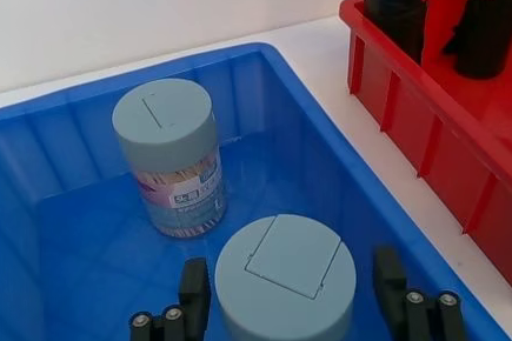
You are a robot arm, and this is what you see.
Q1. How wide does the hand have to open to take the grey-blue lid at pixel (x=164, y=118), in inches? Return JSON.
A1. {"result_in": 1.8}

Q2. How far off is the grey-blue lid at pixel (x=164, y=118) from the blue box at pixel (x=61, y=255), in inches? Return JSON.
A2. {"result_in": 4.2}

